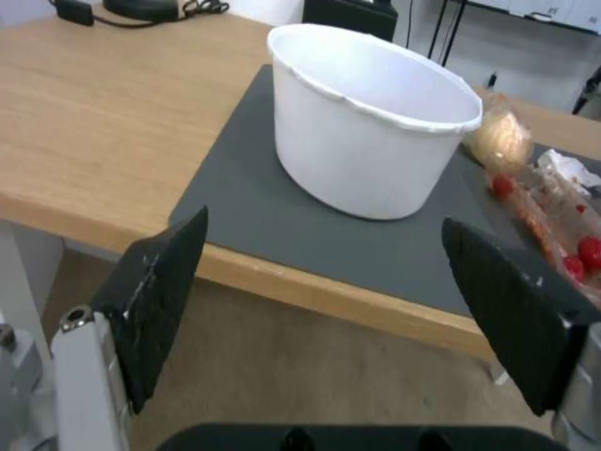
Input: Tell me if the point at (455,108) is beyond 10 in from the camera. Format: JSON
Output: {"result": true}
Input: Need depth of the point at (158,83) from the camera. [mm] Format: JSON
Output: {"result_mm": 437}
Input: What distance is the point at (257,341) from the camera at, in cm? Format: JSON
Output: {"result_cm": 108.5}
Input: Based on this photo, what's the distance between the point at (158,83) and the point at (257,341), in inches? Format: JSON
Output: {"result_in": 31.4}
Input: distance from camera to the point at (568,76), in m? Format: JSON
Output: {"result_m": 2.722}
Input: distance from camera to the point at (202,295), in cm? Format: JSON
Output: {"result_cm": 118.0}
